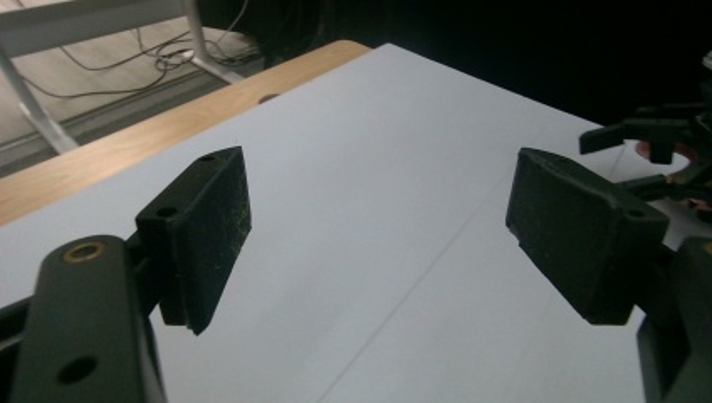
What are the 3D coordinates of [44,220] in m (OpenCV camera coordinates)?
(-0.271, 0.017, 0.315)

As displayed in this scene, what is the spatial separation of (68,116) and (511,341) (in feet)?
6.303

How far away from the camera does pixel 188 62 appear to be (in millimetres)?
1971

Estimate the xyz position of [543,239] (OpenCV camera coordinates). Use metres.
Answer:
(0.050, 0.010, 0.095)

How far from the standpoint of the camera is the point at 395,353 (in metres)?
0.254

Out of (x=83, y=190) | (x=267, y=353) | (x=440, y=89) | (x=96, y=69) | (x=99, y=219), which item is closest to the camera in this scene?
(x=267, y=353)

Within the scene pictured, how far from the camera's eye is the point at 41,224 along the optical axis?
0.312 m

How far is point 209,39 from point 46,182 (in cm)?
210.9

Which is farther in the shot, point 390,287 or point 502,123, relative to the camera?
point 502,123

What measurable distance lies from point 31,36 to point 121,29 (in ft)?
1.070

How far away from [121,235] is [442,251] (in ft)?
0.913

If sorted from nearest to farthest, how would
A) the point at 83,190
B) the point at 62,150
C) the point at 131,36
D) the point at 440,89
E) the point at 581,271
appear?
1. the point at 581,271
2. the point at 83,190
3. the point at 440,89
4. the point at 62,150
5. the point at 131,36

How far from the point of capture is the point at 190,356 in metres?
0.241

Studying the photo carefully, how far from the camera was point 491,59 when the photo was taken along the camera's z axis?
1.249 m

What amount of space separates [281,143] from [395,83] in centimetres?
22.0

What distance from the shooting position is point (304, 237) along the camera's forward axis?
32.1 centimetres

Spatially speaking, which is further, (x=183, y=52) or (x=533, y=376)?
(x=183, y=52)

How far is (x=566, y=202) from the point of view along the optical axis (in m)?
0.086

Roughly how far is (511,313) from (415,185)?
0.155 m

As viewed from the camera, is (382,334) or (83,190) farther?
(83,190)

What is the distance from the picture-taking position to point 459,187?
0.386m

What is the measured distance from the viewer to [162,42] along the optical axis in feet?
6.972

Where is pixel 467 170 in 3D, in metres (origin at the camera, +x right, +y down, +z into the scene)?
(0.128, -0.034, 0.408)
